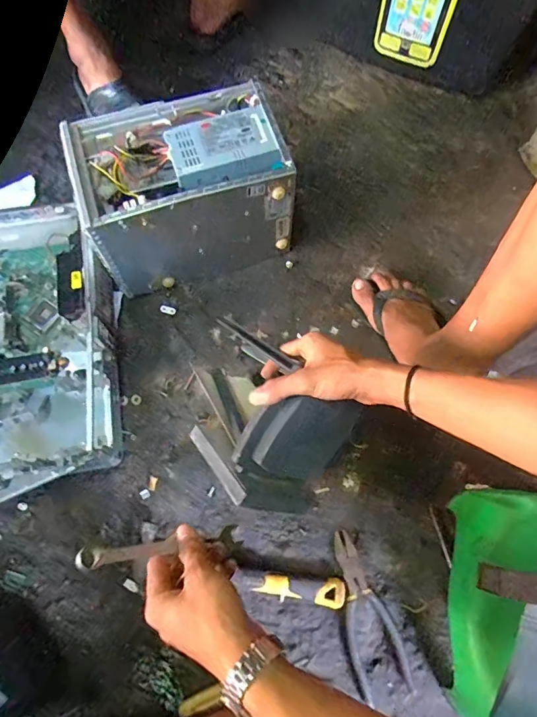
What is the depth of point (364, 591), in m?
0.60
